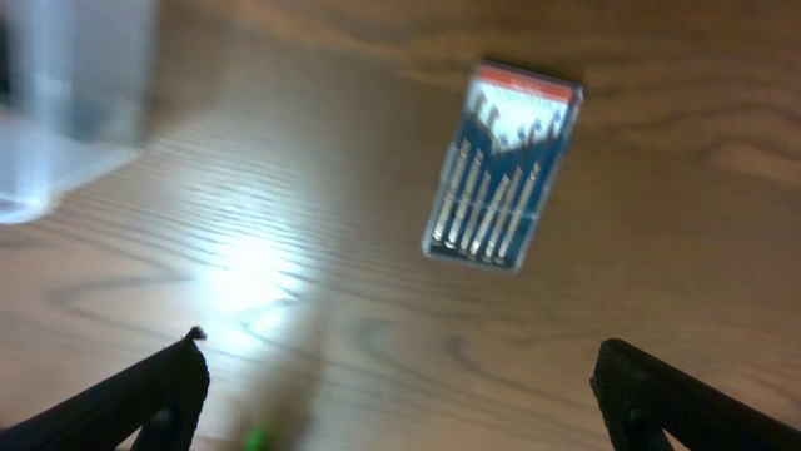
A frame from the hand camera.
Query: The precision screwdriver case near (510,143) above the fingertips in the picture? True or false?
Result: true
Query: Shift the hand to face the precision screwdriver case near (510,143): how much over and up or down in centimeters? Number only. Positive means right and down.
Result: (7.4, -0.8)
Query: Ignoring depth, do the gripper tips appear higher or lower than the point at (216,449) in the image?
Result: higher
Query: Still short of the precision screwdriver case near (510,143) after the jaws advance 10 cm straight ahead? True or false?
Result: true
